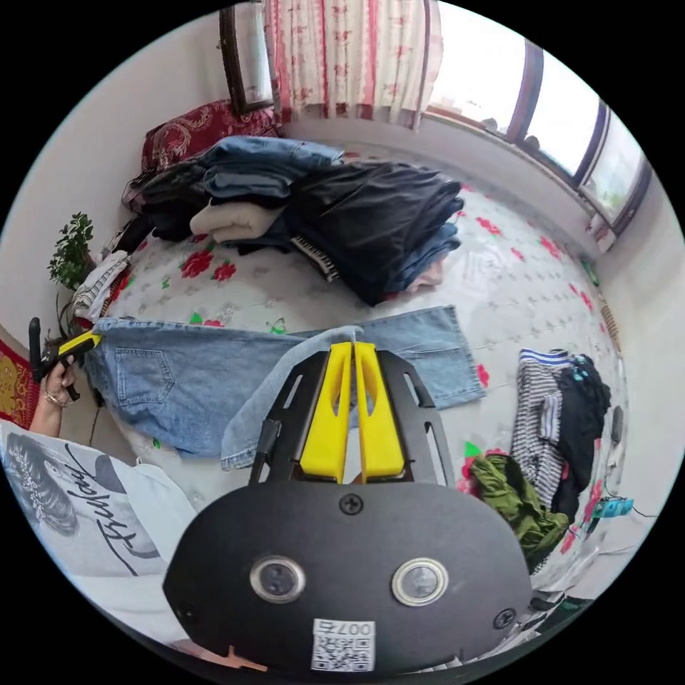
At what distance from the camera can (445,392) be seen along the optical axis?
1.216 ft

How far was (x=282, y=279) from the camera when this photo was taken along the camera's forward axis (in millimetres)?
466

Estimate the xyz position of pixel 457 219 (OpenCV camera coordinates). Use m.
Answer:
(0.438, -0.501, 0.604)

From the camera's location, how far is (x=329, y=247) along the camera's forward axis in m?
0.35

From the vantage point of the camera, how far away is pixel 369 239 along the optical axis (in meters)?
0.30

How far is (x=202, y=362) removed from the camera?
361mm

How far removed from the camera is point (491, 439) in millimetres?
339

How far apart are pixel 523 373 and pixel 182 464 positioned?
2.560 feet

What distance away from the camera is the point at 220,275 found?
18.75 inches

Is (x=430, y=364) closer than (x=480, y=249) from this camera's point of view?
Yes

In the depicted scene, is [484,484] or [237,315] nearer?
[484,484]

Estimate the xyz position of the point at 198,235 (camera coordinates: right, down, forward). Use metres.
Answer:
(-0.539, -0.420, 0.554)

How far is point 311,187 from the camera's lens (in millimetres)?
318

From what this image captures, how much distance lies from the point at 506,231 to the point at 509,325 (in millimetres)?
551

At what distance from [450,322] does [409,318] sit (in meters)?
0.10

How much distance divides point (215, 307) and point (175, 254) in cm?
38.8

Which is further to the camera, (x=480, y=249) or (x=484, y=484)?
(x=480, y=249)

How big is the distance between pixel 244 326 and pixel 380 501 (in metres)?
0.45

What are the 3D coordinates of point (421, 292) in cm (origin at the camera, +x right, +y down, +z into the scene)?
(19.0, -13.9, 46.0)

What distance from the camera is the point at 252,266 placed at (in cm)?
48.5

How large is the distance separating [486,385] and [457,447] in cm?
15.4
